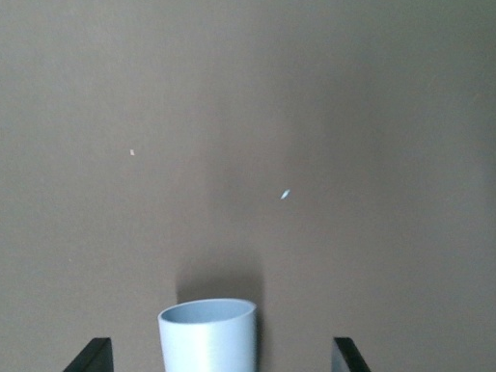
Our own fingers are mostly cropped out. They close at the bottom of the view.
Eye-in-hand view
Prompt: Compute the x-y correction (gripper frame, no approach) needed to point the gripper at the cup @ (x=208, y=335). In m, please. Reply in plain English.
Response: To line the gripper up with the cup @ (x=208, y=335) in its own frame, it should move 0.012 meters to the left and 0.045 meters down.

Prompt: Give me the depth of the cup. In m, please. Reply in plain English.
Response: Relative to the camera, the cup sits at a depth of 0.290 meters.

